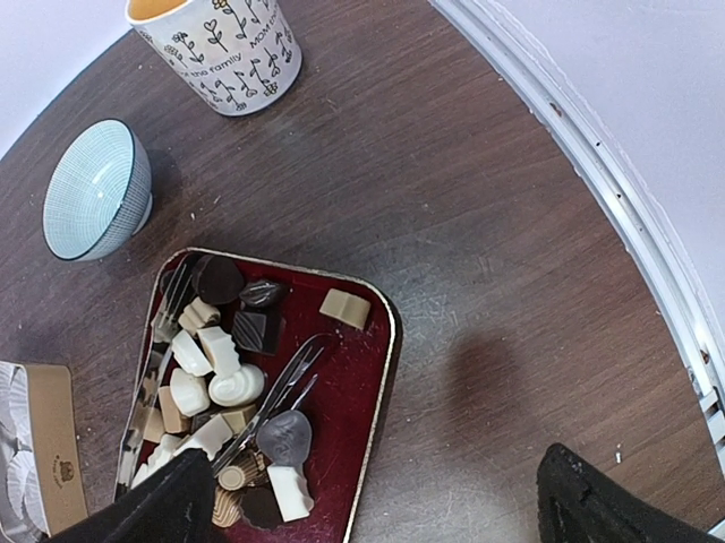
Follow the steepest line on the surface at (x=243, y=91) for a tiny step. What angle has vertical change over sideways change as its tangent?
89°.
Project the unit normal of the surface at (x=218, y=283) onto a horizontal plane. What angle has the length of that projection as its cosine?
26°.
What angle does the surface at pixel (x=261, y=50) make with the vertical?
2°.
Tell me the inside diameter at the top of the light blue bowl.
105 mm.
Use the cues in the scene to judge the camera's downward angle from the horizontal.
74°.
